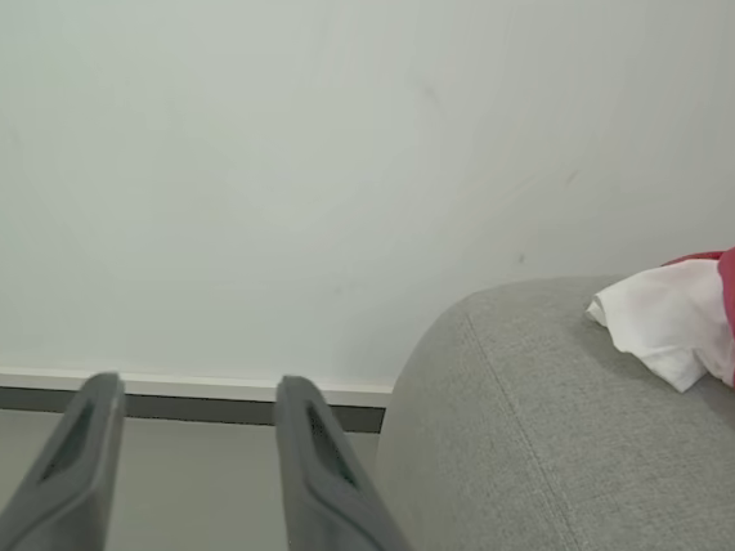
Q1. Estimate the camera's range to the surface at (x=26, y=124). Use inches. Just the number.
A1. 25.0

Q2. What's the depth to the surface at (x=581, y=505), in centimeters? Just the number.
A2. 31.2

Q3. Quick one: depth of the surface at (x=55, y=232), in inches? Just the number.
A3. 27.1

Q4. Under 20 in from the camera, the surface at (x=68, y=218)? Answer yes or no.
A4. No

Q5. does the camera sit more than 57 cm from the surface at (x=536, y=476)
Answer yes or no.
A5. No

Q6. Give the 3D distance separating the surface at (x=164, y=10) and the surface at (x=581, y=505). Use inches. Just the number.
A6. 21.8

